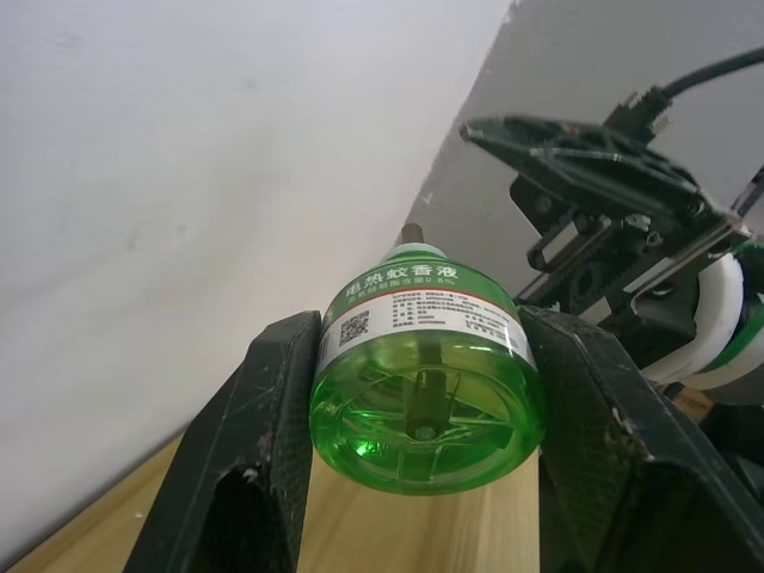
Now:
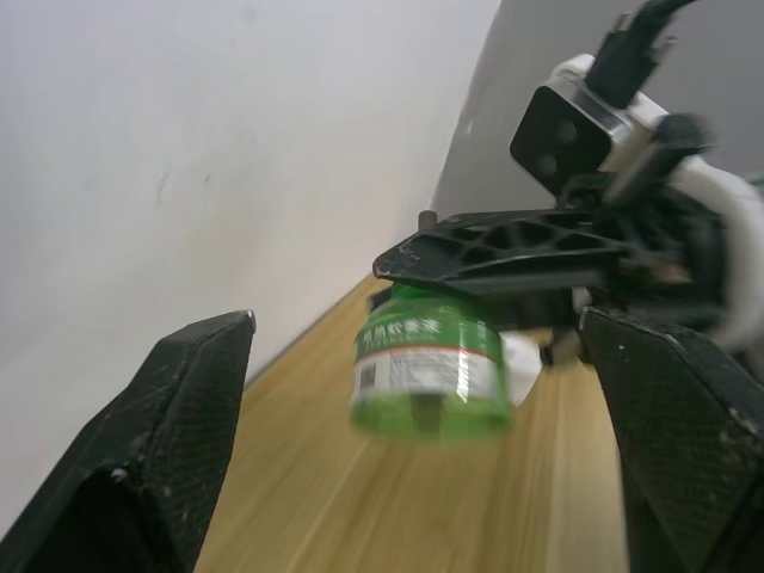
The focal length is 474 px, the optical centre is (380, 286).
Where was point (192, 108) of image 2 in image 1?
[180, 164]
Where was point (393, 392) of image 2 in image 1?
moved
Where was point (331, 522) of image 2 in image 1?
out of view
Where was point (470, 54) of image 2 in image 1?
[438, 132]
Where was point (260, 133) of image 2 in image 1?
[239, 190]
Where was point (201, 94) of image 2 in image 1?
[190, 153]
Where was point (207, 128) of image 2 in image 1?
[190, 183]
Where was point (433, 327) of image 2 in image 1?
moved
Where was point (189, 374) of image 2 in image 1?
on the gripper
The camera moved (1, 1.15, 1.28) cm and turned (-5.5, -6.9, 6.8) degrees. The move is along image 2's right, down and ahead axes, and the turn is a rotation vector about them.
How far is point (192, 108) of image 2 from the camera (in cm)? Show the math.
In image 1: (180, 164)
Lens distortion: small
With the camera's turn undone = (180, 164) rotated by (5.5, 6.9, -6.8) degrees = (225, 142)
Parallax in y = 142 - 108 = 34 px
Pixels from centre = 142 - 286 = -144 px
Depth = (focal length * move down - pixels from centre * move ahead) / parallax = (474 * 1.15 - (-144) * 1.28) / 34 = (545.1 - (-184.32)) / 34 = 729.42 / 34 = 21.5 cm
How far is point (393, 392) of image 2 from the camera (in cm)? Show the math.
In image 1: it moved, so can't triangulate
Depth ≈ 11.0 cm
